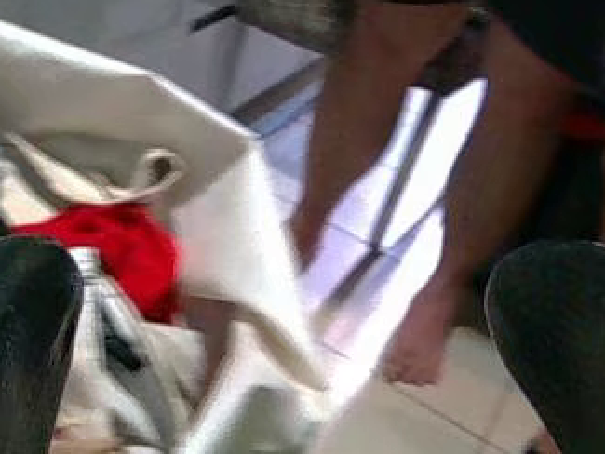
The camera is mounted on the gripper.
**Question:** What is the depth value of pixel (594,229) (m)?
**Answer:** ~1.091 m

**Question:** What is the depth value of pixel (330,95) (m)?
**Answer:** ~1.056 m

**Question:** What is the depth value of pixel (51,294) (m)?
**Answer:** ~0.090 m

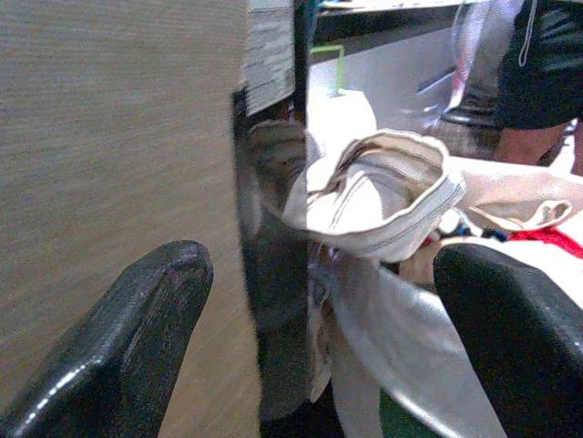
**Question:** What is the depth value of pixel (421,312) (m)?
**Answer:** ~0.316 m

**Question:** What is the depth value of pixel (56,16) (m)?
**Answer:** ~0.096 m

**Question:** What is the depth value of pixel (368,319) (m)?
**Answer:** ~0.368 m

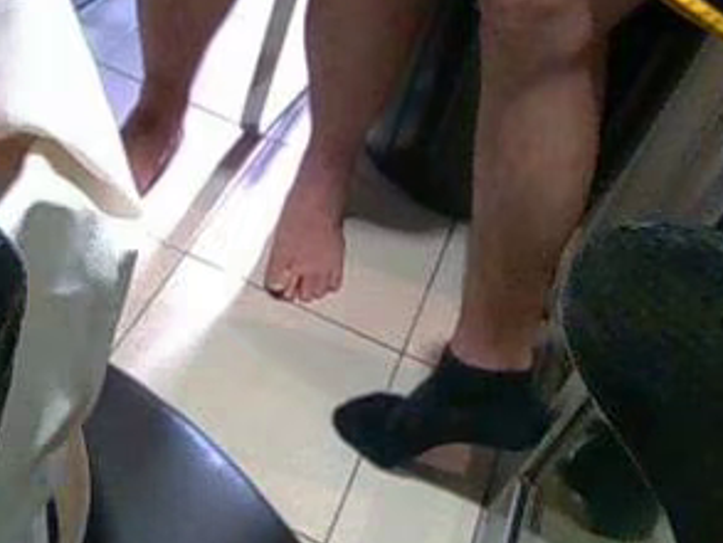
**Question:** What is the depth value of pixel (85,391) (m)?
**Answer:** ~0.329 m

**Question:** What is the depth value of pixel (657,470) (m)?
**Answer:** ~0.096 m

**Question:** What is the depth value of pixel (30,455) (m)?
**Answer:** ~0.320 m

